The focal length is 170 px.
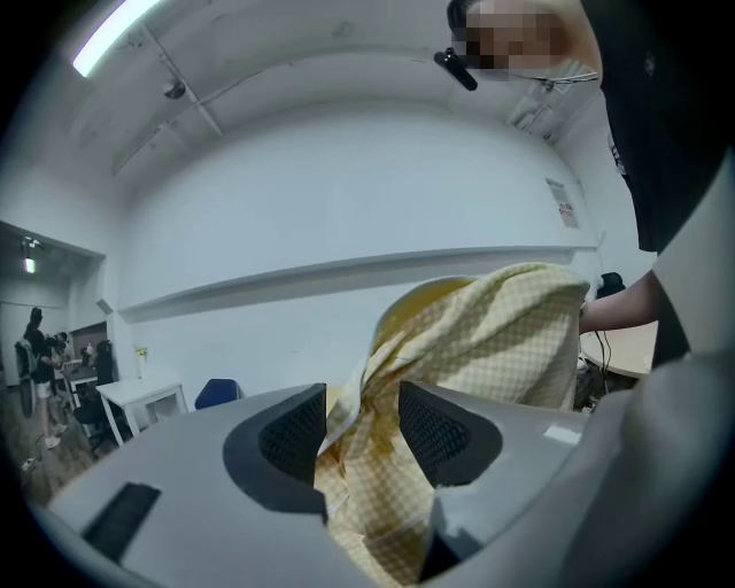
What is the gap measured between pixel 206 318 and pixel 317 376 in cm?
94.3

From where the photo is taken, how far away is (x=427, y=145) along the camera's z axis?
1049mm

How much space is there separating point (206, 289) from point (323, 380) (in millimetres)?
1019

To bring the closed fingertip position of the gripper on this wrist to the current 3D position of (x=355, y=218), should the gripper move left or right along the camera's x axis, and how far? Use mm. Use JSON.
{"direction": "left", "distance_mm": 77}

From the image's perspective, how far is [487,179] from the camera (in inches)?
41.49

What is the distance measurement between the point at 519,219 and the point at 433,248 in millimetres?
872

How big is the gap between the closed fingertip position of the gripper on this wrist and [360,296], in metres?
0.933

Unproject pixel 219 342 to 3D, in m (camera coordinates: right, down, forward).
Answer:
(-1.058, 0.340, 1.008)

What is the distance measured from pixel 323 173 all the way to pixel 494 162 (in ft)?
4.699

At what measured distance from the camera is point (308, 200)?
0.972m

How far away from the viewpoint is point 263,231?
0.950 metres

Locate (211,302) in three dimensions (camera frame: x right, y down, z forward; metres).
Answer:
(-1.132, 0.052, 1.020)

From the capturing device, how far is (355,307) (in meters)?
1.038

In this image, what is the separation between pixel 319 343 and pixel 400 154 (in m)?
1.406

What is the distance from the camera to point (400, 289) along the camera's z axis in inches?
40.95

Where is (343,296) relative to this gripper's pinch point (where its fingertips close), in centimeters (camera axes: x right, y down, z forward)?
(-14.9, -4.5, 93.0)

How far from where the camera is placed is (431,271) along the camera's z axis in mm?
1048

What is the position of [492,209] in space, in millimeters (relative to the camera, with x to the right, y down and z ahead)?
(906, -626, 1029)

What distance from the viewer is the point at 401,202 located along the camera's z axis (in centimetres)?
99.0

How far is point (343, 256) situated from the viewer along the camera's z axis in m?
0.948

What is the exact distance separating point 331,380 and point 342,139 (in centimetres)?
169.3

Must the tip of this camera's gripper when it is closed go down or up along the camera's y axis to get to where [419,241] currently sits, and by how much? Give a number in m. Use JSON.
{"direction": "up", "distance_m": 0.369}
